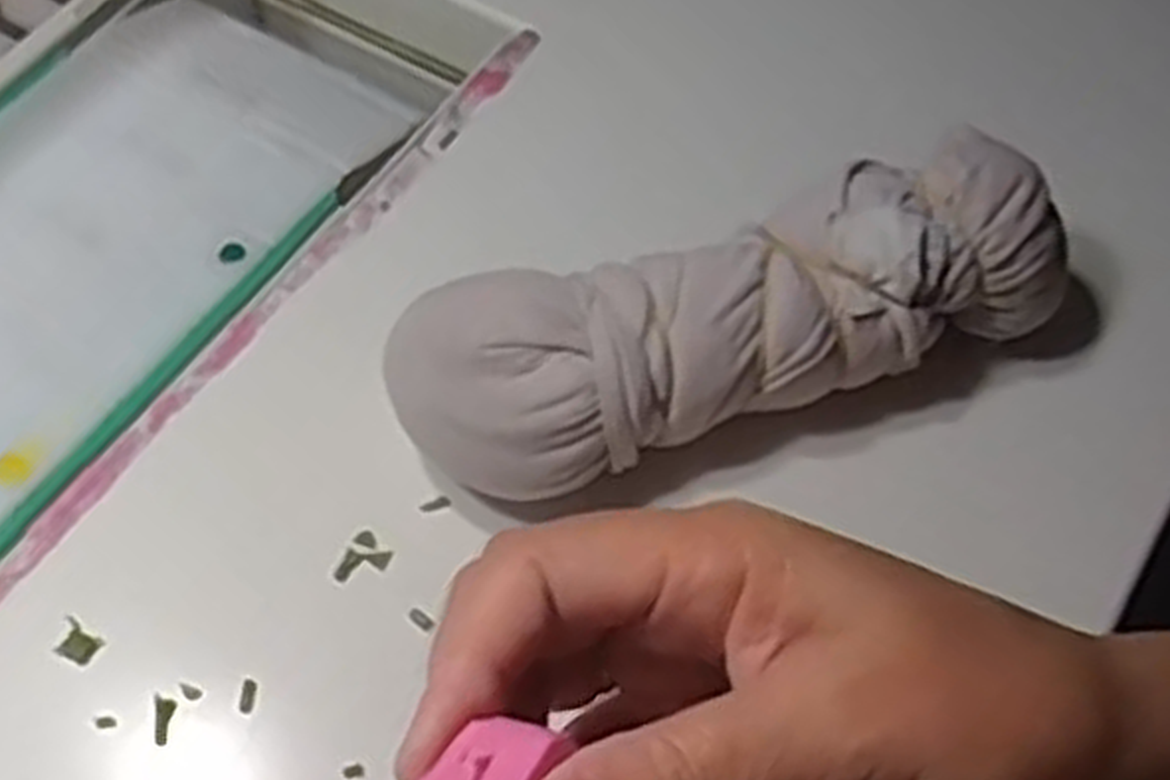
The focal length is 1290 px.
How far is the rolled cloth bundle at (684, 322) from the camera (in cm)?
36.4
